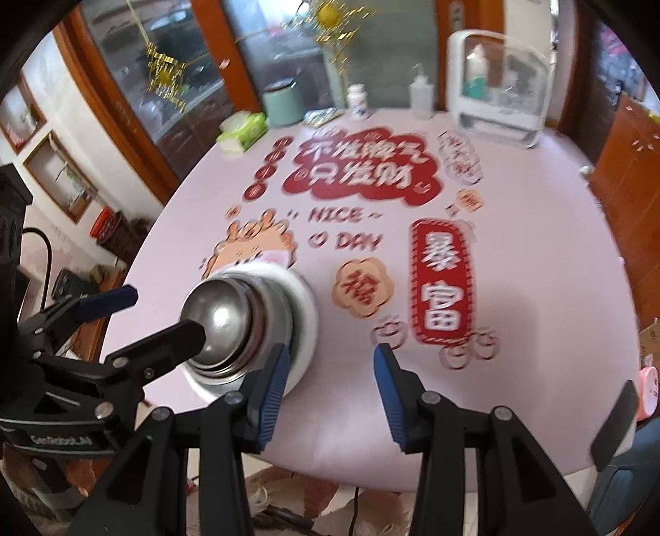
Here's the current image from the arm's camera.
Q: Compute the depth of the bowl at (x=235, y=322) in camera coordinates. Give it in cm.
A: That's 25.8 centimeters.
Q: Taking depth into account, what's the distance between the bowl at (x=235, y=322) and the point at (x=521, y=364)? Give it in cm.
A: My estimate is 36.5 centimeters.
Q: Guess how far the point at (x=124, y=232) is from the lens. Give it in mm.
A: Depth: 1065 millimeters.
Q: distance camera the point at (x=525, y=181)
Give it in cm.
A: Approximately 39.9 centimeters.
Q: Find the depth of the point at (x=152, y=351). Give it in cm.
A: Close to 8.0 centimeters.
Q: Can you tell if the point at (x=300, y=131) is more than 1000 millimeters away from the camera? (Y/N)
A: N
